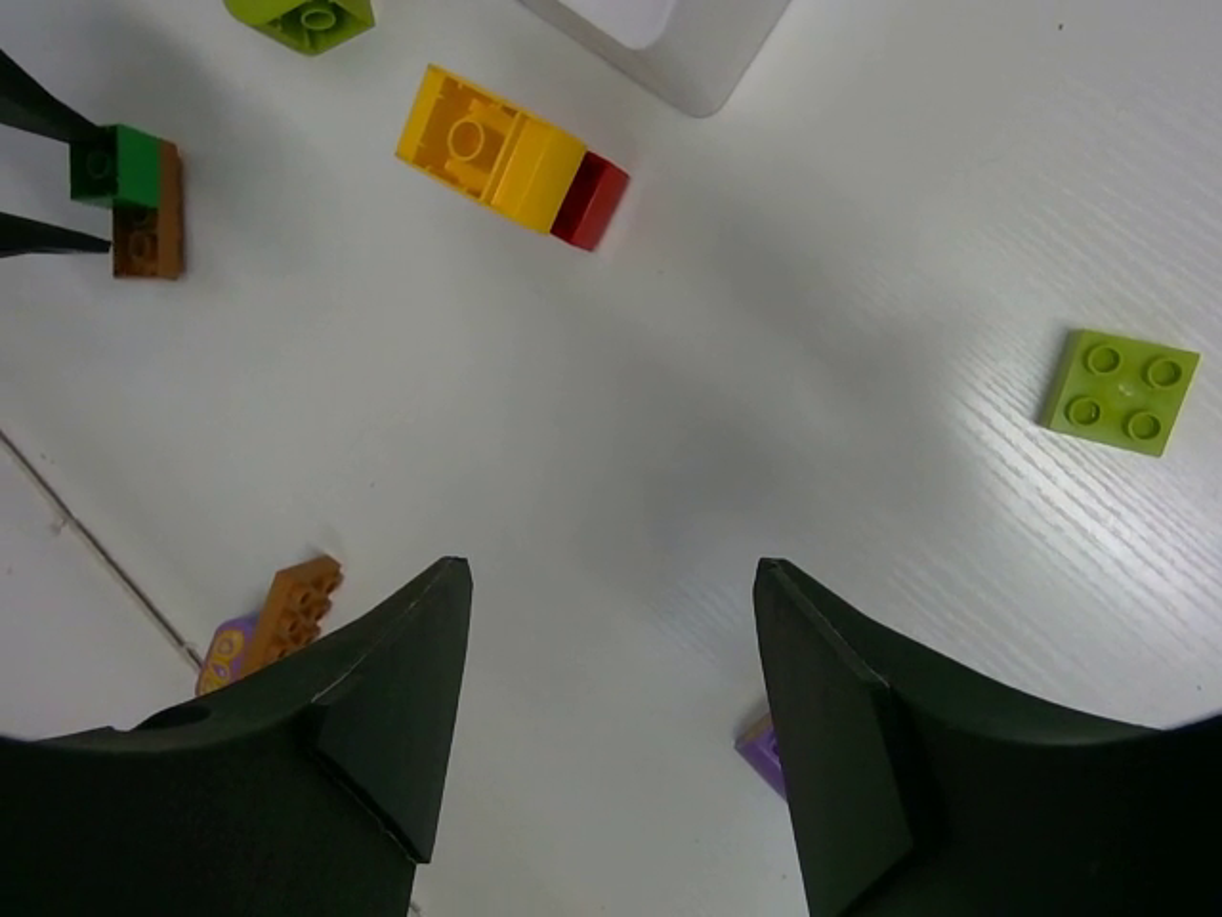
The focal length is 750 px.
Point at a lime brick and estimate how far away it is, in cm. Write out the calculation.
Position in the image: (1121, 383)
Endpoints: (1104, 443), (1130, 339)
Apparent span = sqrt((1130 - 1104)^2 + (443 - 339)^2) = 107 px
Real span ≈ 3.1 cm
Distance from the camera = focal length * real span / apparent span = 750 * 3.1 / 107 = 21.7 cm
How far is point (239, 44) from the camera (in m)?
0.332
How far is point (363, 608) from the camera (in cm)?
34.8
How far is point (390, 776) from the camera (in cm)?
9.8
